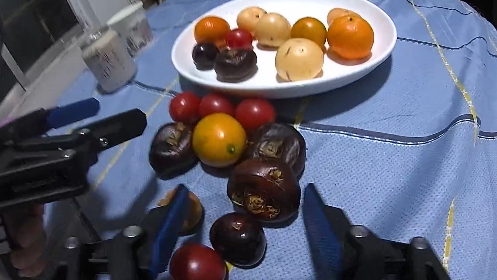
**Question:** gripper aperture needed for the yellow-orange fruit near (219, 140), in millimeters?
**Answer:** 37 mm.

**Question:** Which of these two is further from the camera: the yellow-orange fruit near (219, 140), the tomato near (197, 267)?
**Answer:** The yellow-orange fruit.

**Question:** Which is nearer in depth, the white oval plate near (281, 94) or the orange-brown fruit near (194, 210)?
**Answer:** The orange-brown fruit.

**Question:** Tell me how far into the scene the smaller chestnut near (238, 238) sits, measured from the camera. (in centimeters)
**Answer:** 10.2 cm.

